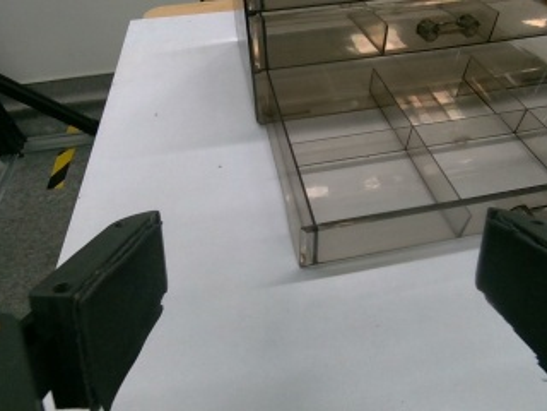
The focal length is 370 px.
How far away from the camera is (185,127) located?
252 millimetres

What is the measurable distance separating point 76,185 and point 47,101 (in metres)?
0.296

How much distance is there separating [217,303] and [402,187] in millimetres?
117

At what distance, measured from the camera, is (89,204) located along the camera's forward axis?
0.207m

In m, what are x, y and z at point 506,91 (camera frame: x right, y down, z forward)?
(0.166, -0.081, 0.259)

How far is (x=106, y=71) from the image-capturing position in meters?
1.392

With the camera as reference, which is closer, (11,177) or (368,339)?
(368,339)

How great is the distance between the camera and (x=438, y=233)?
0.172 m

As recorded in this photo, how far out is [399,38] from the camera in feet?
0.720

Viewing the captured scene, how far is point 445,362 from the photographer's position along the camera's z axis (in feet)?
0.466

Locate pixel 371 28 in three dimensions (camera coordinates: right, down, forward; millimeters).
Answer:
(57, -102, 213)

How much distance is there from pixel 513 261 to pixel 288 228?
0.123 meters

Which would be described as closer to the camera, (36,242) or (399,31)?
(399,31)

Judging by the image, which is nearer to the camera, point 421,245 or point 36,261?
point 421,245

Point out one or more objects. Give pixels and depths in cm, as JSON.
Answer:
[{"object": "open drawer", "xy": [397, 172], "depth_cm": 21.2}]

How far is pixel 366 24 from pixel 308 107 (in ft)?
0.197

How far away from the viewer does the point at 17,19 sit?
3.995 feet

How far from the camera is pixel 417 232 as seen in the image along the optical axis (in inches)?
6.60
